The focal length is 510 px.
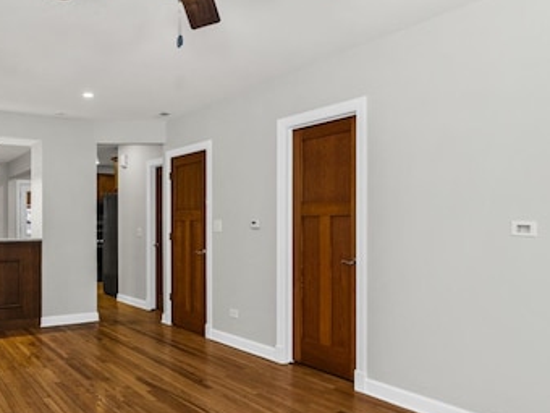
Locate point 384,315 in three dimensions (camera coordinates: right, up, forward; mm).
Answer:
(747, -778, 3800)

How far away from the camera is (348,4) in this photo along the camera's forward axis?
3227 millimetres

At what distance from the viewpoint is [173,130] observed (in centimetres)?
606

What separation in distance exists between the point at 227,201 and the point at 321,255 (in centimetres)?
129

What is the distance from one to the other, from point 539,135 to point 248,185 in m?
2.53

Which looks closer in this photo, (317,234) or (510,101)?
(510,101)

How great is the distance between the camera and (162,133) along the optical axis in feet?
20.4

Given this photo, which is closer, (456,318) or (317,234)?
(456,318)

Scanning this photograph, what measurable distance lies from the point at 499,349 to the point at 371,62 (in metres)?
2.10

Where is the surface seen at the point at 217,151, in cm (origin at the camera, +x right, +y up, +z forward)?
(-63, 58, 538)

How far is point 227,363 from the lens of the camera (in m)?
4.48

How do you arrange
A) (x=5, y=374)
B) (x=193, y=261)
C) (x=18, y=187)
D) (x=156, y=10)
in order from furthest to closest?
(x=18, y=187) → (x=193, y=261) → (x=5, y=374) → (x=156, y=10)

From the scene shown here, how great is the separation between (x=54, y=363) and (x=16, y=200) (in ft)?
20.8

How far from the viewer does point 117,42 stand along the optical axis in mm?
3596

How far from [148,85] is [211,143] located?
3.32 feet

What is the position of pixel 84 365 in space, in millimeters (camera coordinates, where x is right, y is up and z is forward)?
(-1669, -1395, 4205)

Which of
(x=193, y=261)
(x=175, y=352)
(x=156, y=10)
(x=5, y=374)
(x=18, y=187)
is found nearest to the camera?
(x=156, y=10)

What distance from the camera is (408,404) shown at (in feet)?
11.8

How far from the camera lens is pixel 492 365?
3240mm

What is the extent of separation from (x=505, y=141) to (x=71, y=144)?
4.74 meters

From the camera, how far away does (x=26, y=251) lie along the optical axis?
18.6ft

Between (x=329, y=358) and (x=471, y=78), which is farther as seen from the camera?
(x=329, y=358)

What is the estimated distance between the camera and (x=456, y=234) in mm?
3432
